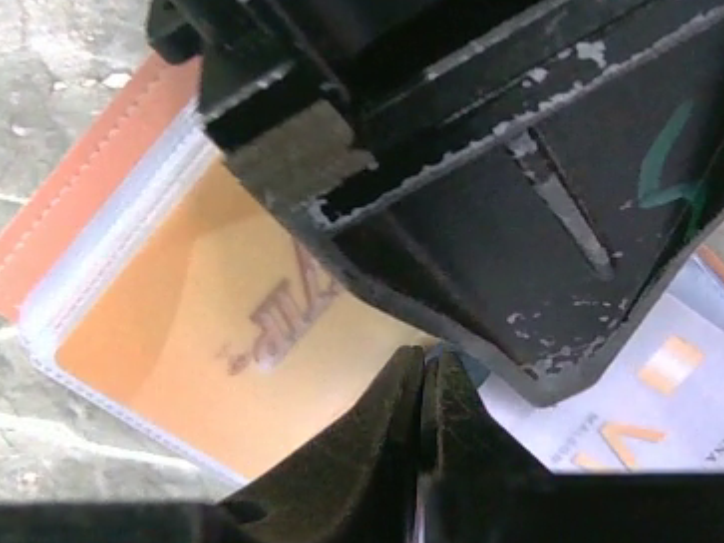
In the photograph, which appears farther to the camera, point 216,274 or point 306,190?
point 216,274

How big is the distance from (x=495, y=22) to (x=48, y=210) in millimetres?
117

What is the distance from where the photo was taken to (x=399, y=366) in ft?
0.44

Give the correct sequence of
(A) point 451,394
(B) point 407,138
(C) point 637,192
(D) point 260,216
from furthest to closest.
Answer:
1. (D) point 260,216
2. (A) point 451,394
3. (C) point 637,192
4. (B) point 407,138

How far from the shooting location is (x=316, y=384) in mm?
151

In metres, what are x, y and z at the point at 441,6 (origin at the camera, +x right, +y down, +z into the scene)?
(0.007, -0.022, 0.065)

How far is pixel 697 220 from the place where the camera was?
100 mm

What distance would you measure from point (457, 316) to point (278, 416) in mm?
62

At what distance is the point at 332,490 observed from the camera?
8.2cm

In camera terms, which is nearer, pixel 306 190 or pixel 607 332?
pixel 306 190

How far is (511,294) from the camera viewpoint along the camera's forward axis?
10.5cm

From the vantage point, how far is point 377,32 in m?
0.06

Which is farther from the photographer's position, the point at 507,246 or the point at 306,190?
the point at 507,246

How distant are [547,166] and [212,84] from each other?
1.63 inches

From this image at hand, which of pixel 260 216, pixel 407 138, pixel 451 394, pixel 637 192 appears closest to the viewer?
pixel 407 138

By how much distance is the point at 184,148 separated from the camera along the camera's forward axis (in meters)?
0.14

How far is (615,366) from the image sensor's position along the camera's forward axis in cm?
14.9

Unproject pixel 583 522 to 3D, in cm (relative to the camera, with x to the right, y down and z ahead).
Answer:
(0.9, 1.1, 3.3)

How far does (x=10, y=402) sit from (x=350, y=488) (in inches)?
4.63

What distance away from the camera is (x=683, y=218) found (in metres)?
0.10

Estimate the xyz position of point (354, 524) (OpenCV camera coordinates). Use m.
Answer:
(-0.001, 0.022, 0.068)

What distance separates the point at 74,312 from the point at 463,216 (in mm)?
81

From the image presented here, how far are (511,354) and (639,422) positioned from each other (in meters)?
0.05
